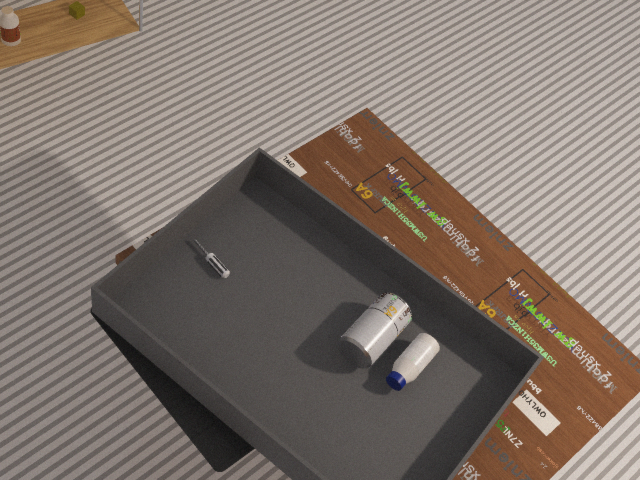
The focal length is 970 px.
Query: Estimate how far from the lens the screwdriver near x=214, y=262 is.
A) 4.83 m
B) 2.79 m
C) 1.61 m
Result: C) 1.61 m
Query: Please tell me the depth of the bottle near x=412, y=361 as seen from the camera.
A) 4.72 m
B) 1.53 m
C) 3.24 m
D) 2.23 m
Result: B) 1.53 m
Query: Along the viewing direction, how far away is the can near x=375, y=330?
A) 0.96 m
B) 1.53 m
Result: B) 1.53 m
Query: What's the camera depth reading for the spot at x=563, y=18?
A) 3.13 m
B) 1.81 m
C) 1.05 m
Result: A) 3.13 m
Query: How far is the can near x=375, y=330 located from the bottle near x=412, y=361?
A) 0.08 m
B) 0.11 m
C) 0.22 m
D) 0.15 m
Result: A) 0.08 m
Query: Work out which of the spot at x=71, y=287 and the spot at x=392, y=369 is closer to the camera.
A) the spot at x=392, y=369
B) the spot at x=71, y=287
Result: A) the spot at x=392, y=369
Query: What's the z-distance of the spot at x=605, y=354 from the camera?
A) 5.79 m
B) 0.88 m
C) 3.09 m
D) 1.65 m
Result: D) 1.65 m
